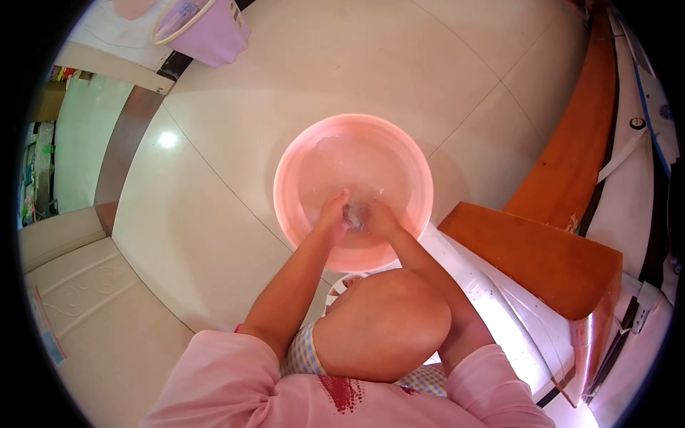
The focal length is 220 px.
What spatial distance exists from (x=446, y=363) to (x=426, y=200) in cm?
31.0

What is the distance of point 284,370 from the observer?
27.4 cm

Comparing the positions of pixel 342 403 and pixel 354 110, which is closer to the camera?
pixel 342 403

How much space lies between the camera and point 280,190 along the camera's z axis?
0.433 metres

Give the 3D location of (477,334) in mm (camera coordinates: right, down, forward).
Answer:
(170, 165, 233)

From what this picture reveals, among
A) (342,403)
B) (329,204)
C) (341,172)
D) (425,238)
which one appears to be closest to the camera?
(342,403)

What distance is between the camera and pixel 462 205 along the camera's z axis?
1.667 feet

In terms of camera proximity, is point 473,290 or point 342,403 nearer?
point 342,403

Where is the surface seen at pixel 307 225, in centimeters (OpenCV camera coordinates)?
(-10.7, 2.7, 50.4)

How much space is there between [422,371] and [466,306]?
1.076 ft

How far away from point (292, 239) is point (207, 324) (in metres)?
0.540

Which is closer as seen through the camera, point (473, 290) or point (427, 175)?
point (427, 175)

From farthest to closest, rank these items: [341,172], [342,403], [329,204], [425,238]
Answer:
[425,238] → [341,172] → [329,204] → [342,403]

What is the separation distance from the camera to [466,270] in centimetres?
57.8

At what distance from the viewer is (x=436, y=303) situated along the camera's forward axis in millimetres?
215

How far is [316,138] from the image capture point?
44.7cm

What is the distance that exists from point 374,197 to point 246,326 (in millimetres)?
366

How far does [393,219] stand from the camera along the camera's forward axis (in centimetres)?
42.1

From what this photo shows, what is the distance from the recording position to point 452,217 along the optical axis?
0.518 metres

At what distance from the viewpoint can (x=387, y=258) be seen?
47.6 centimetres

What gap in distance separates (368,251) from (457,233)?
207mm

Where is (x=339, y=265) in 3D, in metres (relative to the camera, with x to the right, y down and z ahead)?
(-0.029, 0.108, 0.453)

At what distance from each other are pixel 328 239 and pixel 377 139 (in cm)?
23.2
